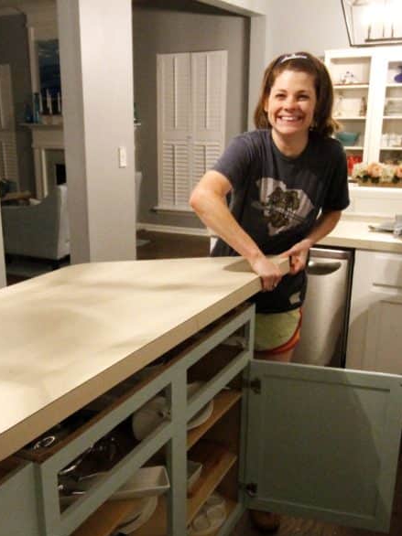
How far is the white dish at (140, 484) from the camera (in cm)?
137.1
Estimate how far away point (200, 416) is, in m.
1.618
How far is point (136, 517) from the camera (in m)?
1.395
